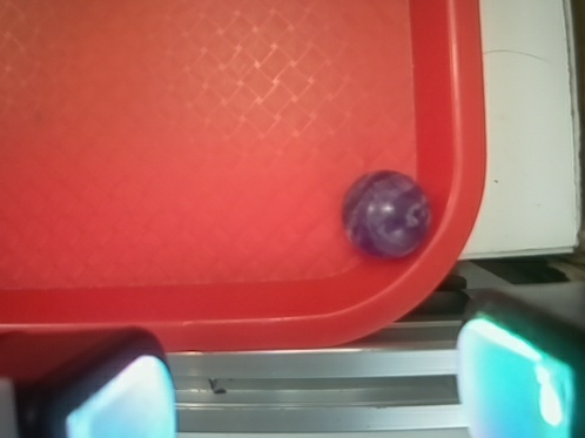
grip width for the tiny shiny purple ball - 1.0 inches
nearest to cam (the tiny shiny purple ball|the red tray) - The tiny shiny purple ball
